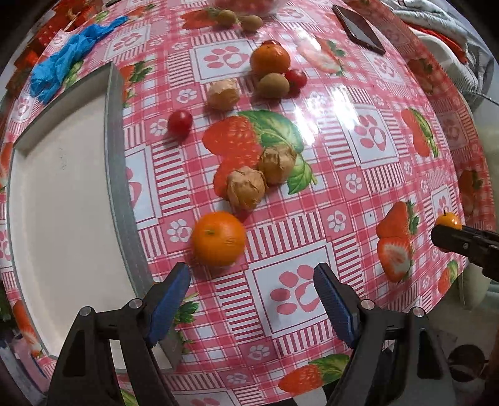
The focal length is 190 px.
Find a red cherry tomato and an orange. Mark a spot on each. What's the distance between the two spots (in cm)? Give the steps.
Red cherry tomato: pixel (181, 119), depth ≈ 11.7 cm
Orange: pixel (219, 236), depth ≈ 11.1 cm
Offset in the image plane ≈ 8.5 cm
Depth offset = 11.7 − 11.1 = 0.6 cm
Straight-line distance = √(offset in the image plane² + depth offset²) = √(8.5² + 0.6²) = 8.5 cm
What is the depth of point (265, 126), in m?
0.14
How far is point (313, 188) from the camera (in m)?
0.14
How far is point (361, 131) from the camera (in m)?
0.14
